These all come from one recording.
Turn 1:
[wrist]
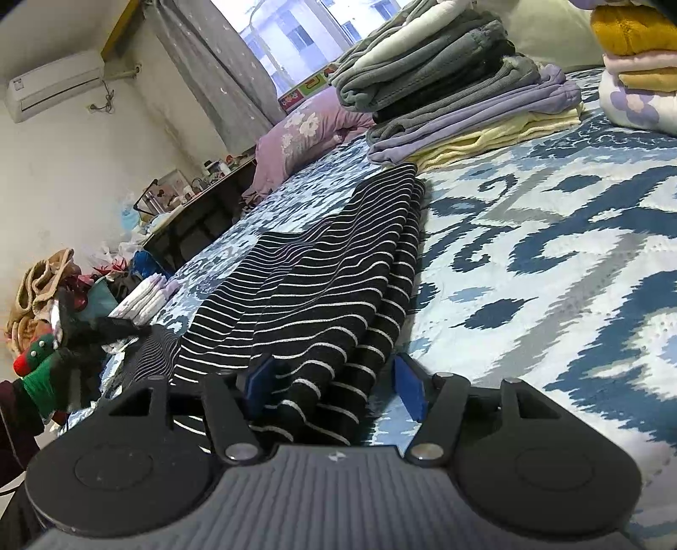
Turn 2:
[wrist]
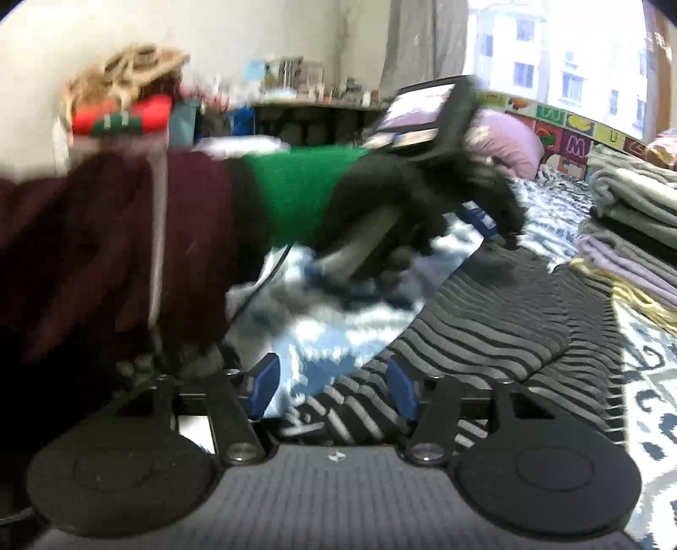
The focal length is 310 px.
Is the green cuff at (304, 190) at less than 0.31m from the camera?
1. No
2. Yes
2
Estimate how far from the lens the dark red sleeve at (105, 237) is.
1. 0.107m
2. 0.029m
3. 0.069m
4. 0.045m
1
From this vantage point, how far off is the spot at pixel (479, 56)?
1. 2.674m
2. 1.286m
2
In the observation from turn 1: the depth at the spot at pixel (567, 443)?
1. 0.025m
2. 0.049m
2
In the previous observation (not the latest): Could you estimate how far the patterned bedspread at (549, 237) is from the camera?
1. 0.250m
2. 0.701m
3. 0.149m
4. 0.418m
3
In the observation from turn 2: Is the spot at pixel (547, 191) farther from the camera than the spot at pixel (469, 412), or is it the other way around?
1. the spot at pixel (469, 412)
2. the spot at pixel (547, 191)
2
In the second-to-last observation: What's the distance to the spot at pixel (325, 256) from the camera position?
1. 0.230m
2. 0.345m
1
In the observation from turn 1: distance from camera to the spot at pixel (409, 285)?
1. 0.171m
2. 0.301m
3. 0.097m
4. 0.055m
1
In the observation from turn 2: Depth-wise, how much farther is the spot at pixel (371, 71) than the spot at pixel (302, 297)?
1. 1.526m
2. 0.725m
1
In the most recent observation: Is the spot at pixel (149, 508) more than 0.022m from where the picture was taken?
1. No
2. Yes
2
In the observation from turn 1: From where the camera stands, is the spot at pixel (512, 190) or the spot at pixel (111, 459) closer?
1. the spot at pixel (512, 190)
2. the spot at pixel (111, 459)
2
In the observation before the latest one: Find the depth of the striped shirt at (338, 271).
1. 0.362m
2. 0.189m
2
